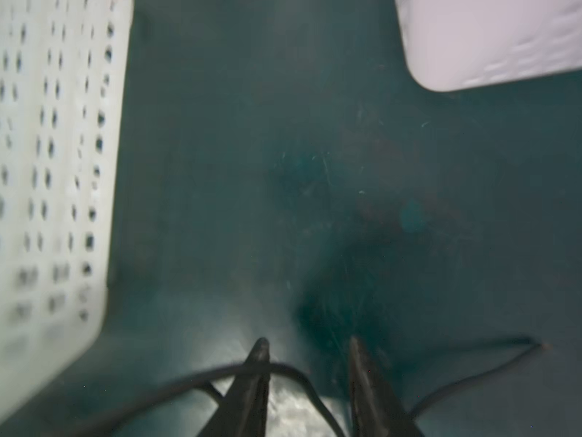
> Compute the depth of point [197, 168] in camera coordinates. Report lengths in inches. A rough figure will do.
5 in
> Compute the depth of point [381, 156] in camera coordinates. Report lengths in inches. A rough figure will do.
5 in
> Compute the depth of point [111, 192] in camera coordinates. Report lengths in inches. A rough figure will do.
6 in
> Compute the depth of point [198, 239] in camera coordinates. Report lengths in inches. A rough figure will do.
5 in
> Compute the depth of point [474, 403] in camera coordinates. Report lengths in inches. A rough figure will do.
4 in
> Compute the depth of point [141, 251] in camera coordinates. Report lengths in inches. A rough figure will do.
5 in
